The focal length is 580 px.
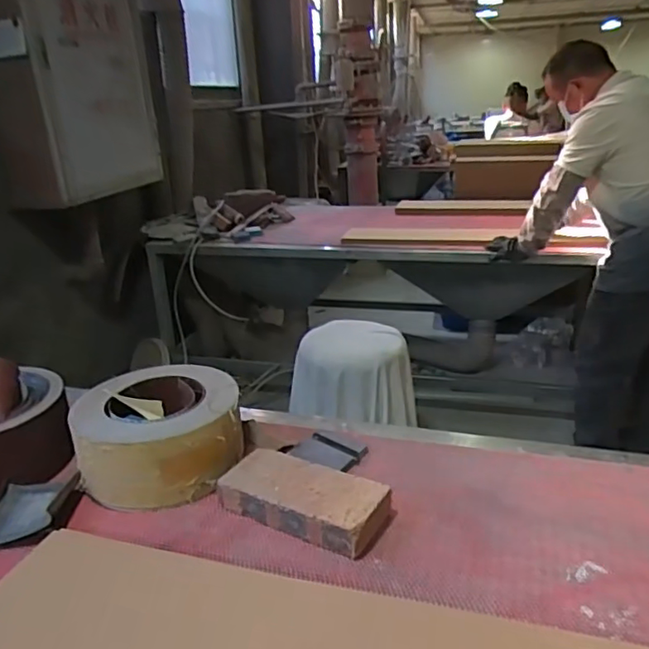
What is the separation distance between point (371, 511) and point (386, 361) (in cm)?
104.0

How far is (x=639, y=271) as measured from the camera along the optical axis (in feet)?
6.008

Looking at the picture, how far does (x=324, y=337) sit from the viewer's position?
5.831 ft

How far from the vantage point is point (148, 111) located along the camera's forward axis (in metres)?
2.515

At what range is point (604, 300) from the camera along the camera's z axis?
6.386ft

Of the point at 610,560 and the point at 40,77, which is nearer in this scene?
the point at 610,560

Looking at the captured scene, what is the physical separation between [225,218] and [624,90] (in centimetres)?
165.8

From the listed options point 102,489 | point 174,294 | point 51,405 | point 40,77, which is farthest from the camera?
point 174,294

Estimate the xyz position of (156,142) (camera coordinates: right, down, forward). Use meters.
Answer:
(-0.767, -0.827, 2.637)

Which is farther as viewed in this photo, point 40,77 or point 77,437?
point 40,77

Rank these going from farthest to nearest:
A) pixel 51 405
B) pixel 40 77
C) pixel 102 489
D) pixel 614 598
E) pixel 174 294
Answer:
pixel 174 294
pixel 40 77
pixel 51 405
pixel 102 489
pixel 614 598

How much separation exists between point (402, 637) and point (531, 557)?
0.237 metres

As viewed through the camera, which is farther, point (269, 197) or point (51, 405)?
point (269, 197)

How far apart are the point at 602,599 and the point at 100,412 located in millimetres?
713

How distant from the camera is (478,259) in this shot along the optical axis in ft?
7.082

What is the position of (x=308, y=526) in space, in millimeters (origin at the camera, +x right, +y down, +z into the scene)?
(-21, 259, 741)

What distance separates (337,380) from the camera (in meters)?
1.740

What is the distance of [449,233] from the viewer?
219.0 centimetres

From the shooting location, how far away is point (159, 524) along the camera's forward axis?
79.0cm

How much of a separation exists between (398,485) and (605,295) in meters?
1.415

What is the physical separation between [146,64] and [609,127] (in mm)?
1853

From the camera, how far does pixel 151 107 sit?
2.533m

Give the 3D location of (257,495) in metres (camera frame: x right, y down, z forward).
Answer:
(-0.090, 0.231, 0.782)
